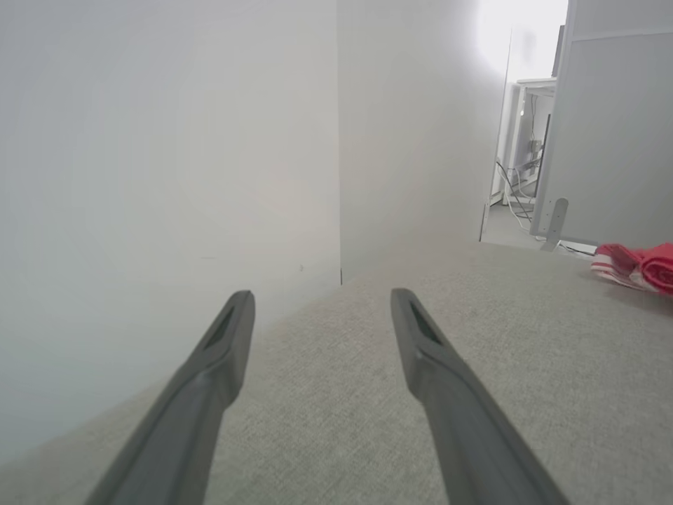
If I'm looking through this camera, how far away is pixel (624,266), in inches? A rough figure will do. Digits only.

14

The white wall at pixel (90,176) is how far from the camera, in inches? A rough figure will do. Digits only.

12

Which of the two, pixel (425,255) or pixel (174,185), is further from the camera?

pixel (425,255)

depth of pixel (535,433)
(Unit: inches) A rough figure will do. Digits only.

7

depth check: pixel (484,429) vs pixel (200,272), which is farther

pixel (200,272)

Camera-to-pixel (295,54) range, in inches? A rough figure will do. Digits only.

18

Estimate the distance that separates pixel (200,272) and the white wall at pixel (90,176). (Unit: inches) A rough figure will do. Digits only.

6

